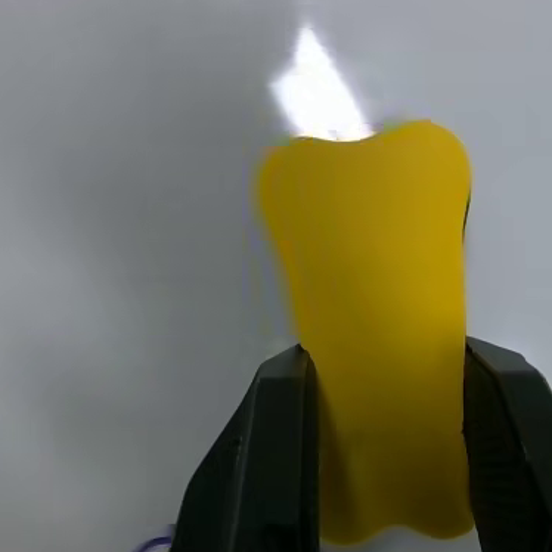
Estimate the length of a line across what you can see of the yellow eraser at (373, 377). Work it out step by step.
Actual size ≈ 6.1 cm
Endpoints: (361, 141), (382, 528)
Apparent size = √((382 − 361)² + (528 − 141)²) = 388 px
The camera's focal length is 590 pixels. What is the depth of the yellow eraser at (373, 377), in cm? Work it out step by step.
Distance = focal length × actual size ÷ apparent size = 590 × 6.1 ÷ 388 = 9.3 cm
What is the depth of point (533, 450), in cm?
6.8
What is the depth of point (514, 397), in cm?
7.6
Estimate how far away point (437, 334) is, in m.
0.09
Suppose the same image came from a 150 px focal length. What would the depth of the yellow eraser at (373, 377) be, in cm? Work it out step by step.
Distance = focal length × actual size ÷ apparent size = 150 × 6.1 ÷ 388 = 2.4 cm
